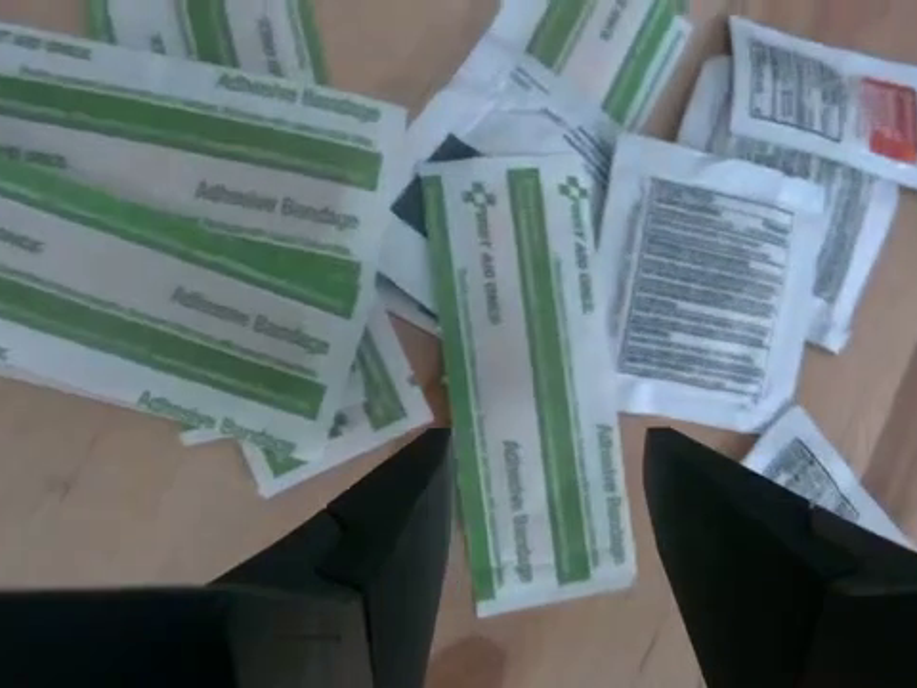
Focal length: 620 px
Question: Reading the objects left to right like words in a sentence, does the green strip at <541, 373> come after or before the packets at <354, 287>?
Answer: After.

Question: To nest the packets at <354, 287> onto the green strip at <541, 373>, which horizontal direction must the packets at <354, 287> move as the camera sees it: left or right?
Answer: Right.

